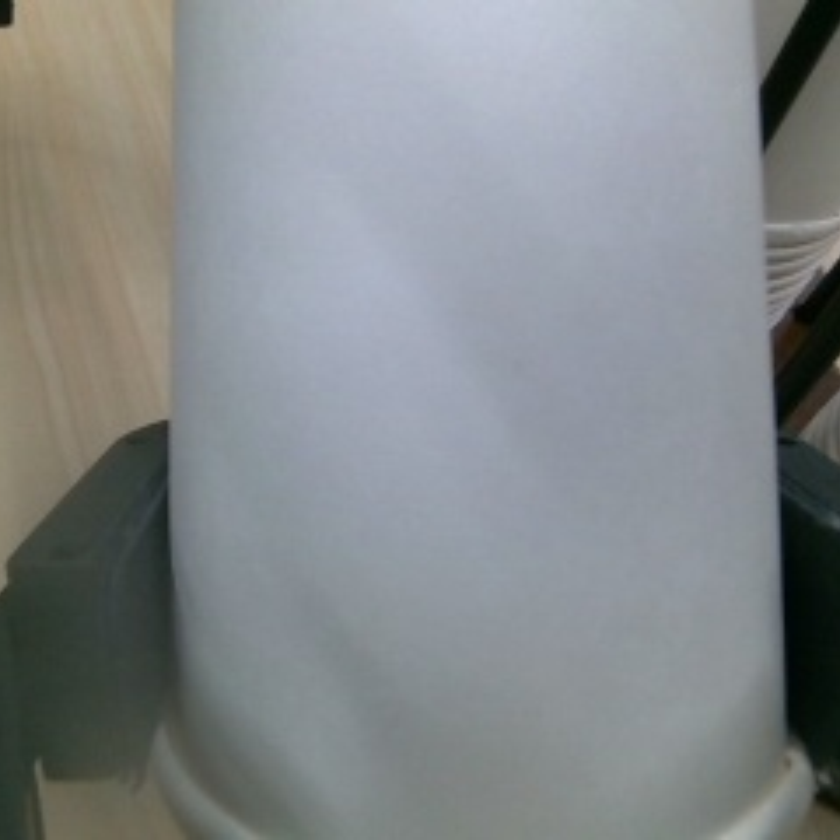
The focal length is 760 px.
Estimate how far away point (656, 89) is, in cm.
6.2
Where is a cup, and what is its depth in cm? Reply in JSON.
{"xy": [467, 421], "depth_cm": 6.1}
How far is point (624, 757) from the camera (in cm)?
6.3
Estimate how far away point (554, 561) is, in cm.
6.2
